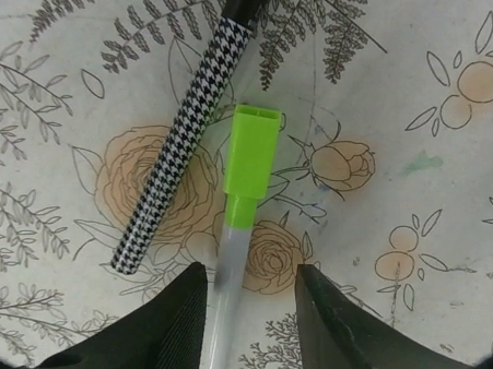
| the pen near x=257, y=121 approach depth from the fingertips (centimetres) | 2 |
